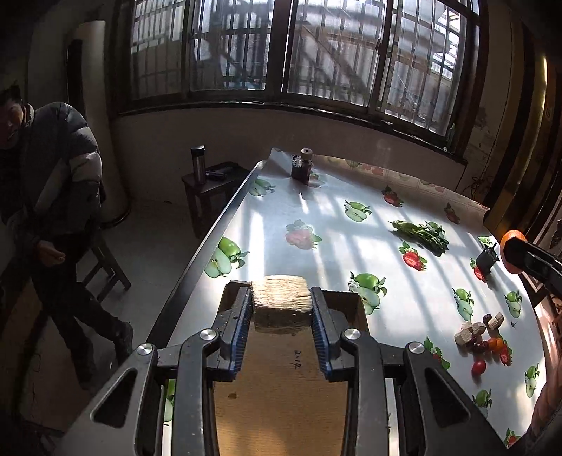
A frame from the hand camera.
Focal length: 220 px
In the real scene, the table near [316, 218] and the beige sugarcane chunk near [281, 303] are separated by 41 cm, point to point.
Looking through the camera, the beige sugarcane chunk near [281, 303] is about 10 cm away.
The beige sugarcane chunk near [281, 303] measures 3 cm across.
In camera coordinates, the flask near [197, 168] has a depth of 102 cm.
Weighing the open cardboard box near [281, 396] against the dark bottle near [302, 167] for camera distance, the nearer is the open cardboard box.
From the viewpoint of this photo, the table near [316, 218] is 50 cm away.
